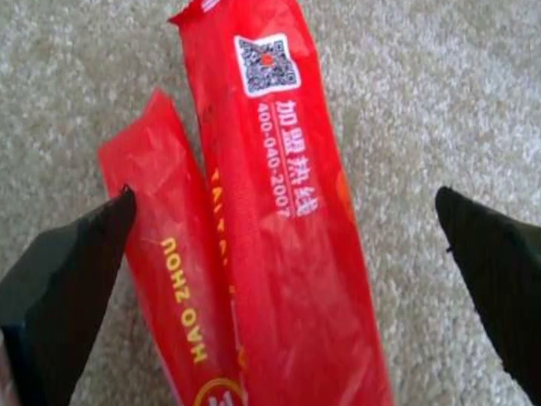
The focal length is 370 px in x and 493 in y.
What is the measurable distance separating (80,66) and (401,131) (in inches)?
6.34

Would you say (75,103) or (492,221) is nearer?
(492,221)

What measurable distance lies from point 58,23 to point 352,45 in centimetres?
15.2

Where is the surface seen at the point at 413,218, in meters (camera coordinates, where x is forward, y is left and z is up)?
(0.180, -0.070, -0.006)

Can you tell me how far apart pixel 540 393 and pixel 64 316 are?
0.357 feet

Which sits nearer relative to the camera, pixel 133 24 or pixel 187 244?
pixel 187 244

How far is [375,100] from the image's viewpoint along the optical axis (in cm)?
20.2

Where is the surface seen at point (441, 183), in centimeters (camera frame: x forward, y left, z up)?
(19.4, -8.9, 0.8)

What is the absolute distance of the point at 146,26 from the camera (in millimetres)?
178

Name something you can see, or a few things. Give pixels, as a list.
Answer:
- red wrapper (257, 233)

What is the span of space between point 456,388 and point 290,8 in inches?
5.30

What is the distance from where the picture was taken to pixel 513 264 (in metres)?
0.093

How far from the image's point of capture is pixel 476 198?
19.6 cm

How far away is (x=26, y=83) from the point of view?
0.498 feet

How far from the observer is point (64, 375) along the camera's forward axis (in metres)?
0.078

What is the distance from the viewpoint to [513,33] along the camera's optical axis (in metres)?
0.258

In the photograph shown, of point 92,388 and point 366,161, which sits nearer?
point 92,388

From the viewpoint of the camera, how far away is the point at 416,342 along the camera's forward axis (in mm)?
155
